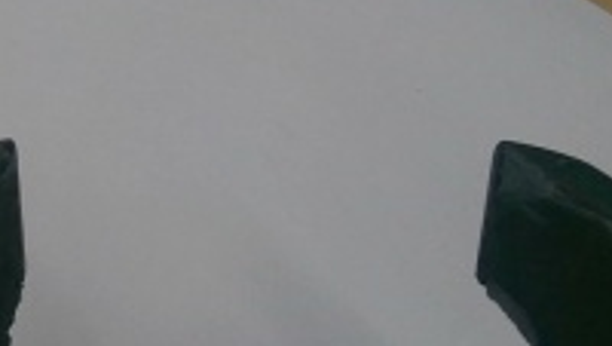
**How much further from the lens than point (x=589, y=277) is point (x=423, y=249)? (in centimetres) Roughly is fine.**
approx. 13 centimeters

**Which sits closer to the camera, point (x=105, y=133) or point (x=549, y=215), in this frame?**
point (x=549, y=215)

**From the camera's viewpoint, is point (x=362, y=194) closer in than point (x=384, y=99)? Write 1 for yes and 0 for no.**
1

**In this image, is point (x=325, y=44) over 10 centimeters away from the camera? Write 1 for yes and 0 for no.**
1

